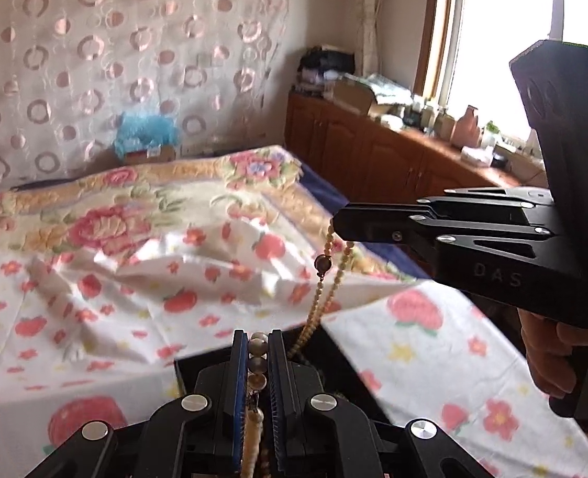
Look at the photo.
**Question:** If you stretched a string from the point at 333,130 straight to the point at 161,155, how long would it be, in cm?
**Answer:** 100.3 cm

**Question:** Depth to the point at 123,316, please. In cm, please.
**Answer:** 60.4 cm

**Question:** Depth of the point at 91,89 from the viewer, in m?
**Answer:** 1.396 m

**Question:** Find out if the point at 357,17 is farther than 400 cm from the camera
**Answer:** no

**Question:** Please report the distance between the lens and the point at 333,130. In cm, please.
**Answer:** 184.8 cm

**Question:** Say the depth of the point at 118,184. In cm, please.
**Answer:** 106.7 cm

